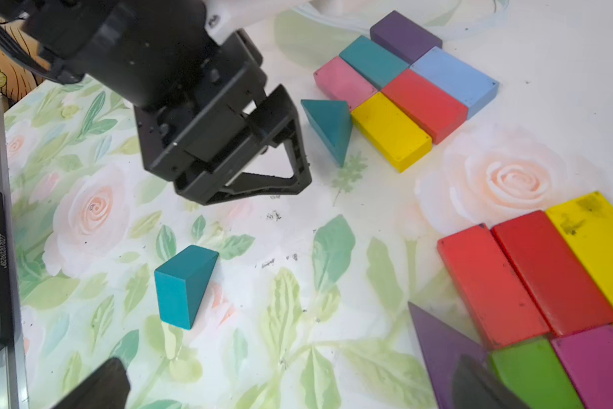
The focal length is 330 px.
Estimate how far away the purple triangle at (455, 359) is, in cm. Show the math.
Physical size: about 2.9 cm
Endpoints: (426, 368), (486, 350)
Size in the image = sqrt((486 - 426)^2 + (368 - 350)^2) = 63 px
Depth = focal length * physical size / size in the image = 330 * 2.9 / 63 = 15.2 cm
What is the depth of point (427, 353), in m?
0.167
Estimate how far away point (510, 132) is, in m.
0.232
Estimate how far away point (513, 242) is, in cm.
18.8
